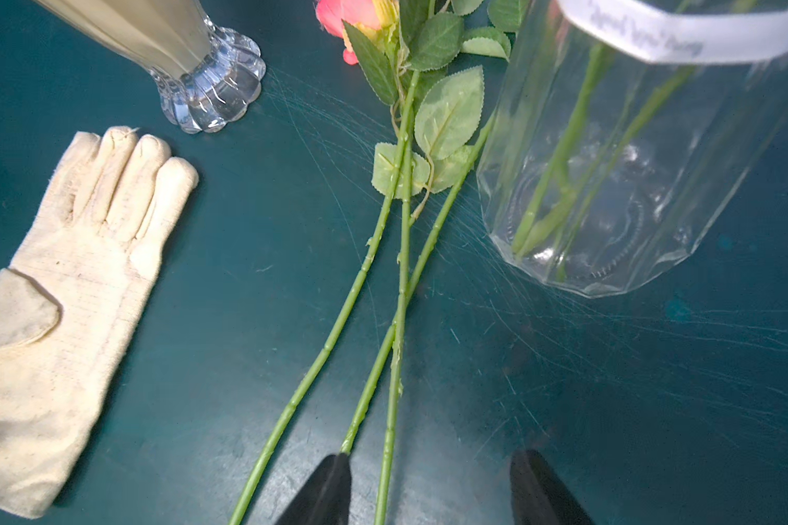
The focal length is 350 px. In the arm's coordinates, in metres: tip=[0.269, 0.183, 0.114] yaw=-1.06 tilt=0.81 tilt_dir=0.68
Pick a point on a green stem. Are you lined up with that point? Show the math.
Green stem: pixel (435, 235)
Where the gripper would land if lowered straight down: (457, 445)
Gap right in the picture ≈ -0.011 m
Gap up in the picture ≈ 0.117 m
Picture right, in the arm's axes = (cos(yaw), sin(yaw)) = (cos(-1.06), sin(-1.06)) = (0.489, -0.872)
Picture up, in the arm's axes = (-sin(yaw), cos(yaw)) = (0.872, 0.489)
Move = gap right * picture right + gap up * picture up = -0.011 * (0.489, -0.872) + 0.117 * (0.872, 0.489) = (0.097, 0.067) m
New position = tip + move = (0.269, 0.183) + (0.097, 0.067) = (0.366, 0.250) m
Length of the move = sqrt(0.097^2 + 0.067^2) = 0.118 m
Lined up (within 0.02 m)? 0.118 >= 0.02, so no
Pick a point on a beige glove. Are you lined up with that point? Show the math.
Beige glove: pixel (42, 340)
Where the gripper would land if lowered straight down: (457, 445)
Gap right in the picture ≈ -0.298 m
Gap up in the picture ≈ 0.061 m
Picture right, in the arm's axes = (cos(yaw), sin(yaw)) = (cos(-1.06), sin(-1.06)) = (0.489, -0.872)
Picture up, in the arm's axes = (-sin(yaw), cos(yaw)) = (0.872, 0.489)
Move = gap right * picture right + gap up * picture up = -0.298 * (0.489, -0.872) + 0.061 * (0.872, 0.489) = (-0.093, 0.290) m
New position = tip + move = (0.269, 0.183) + (-0.093, 0.290) = (0.176, 0.473) m
Length of the move = sqrt((-0.093)^2 + 0.290^2) = 0.305 m
Lined up (within 0.02 m)? 0.305 >= 0.02, so no
